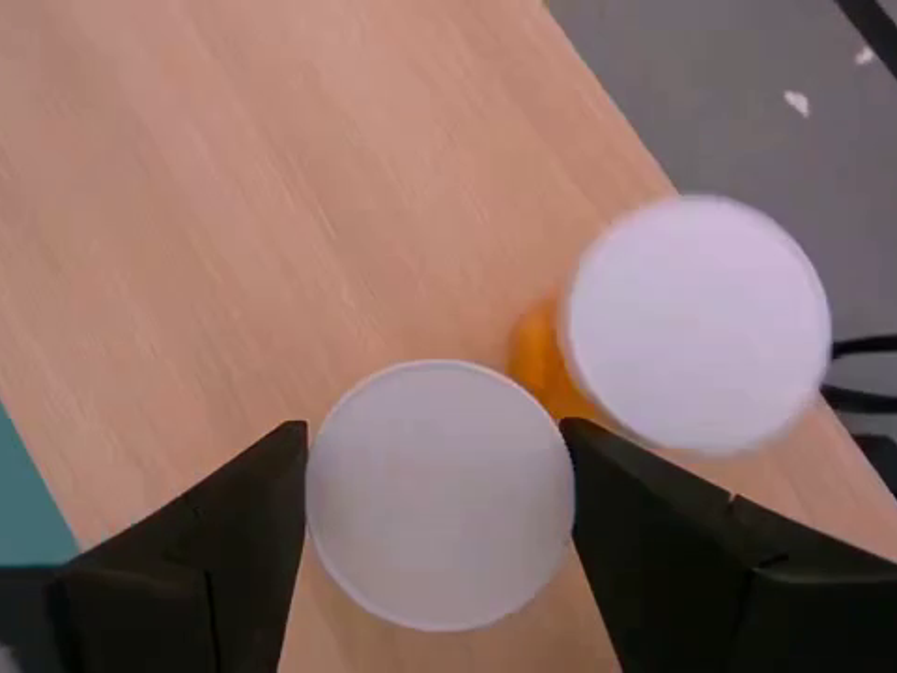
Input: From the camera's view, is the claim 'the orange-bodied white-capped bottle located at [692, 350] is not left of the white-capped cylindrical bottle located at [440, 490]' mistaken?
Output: No.
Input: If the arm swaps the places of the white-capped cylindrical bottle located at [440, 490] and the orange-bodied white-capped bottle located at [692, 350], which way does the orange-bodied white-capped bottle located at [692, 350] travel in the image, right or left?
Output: Left.
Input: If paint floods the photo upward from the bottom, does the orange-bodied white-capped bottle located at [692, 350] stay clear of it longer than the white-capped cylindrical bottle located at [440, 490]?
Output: Yes.
